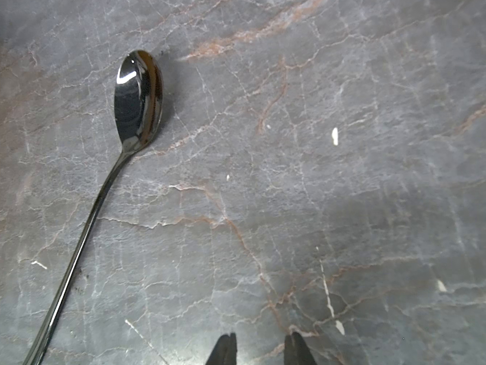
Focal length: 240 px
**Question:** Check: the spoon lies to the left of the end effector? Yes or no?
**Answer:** Yes.

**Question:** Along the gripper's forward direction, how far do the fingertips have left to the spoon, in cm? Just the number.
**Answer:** 9

